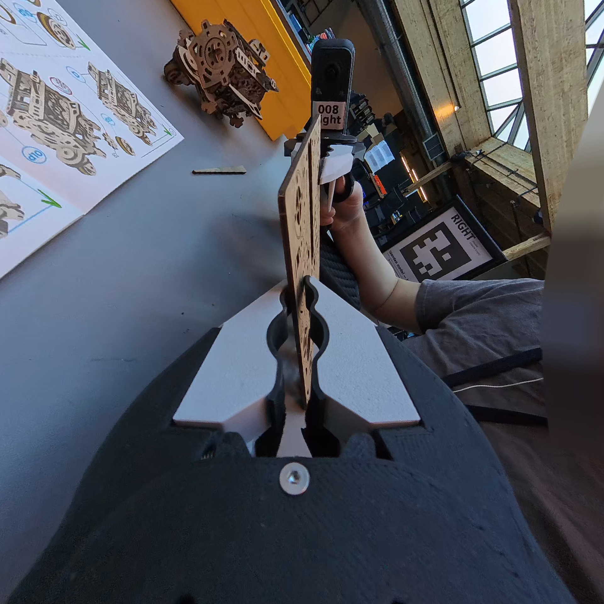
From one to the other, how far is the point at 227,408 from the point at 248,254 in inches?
7.65

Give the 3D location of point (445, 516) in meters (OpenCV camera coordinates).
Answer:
(0.026, 0.038, 0.045)

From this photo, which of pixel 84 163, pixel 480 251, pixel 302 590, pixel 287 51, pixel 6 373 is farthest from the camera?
pixel 480 251

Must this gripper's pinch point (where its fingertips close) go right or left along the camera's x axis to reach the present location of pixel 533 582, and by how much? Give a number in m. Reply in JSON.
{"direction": "right", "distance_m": 0.038}

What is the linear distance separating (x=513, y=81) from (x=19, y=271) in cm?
760.1

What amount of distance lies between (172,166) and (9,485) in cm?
21.4

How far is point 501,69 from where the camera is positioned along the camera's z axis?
16.025ft

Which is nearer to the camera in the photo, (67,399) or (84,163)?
(67,399)

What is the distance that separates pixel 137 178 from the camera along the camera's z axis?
0.17m

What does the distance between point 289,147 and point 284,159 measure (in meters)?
0.24

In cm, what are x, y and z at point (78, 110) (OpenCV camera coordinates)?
(-13.5, -11.6, 15.3)

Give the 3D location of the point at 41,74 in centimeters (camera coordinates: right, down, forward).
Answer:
(-14.8, -12.9, 14.4)

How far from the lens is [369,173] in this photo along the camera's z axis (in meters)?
4.50

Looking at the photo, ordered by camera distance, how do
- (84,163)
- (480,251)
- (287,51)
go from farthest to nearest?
(480,251) > (287,51) > (84,163)

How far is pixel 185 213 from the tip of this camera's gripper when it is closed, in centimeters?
11.5

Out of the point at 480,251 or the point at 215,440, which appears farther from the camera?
the point at 480,251

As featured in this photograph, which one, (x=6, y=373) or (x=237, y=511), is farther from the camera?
(x=6, y=373)

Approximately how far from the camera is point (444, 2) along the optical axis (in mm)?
4784

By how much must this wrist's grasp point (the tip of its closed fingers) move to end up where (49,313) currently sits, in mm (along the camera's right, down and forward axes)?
(-104, 19, -48)

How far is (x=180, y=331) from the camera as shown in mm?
151

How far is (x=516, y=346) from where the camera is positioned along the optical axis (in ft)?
1.02

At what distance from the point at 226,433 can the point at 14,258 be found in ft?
0.37

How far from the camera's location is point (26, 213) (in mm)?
108

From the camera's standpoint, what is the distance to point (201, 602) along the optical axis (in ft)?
0.12

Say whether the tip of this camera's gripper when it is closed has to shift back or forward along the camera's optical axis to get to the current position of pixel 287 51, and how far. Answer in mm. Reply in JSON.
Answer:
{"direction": "forward", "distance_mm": 220}

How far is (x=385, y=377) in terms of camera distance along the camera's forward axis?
7.6 cm
